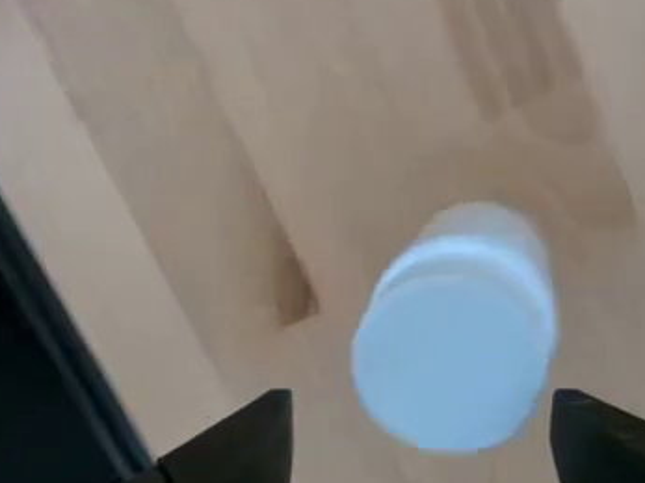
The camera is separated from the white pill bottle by 10 cm.
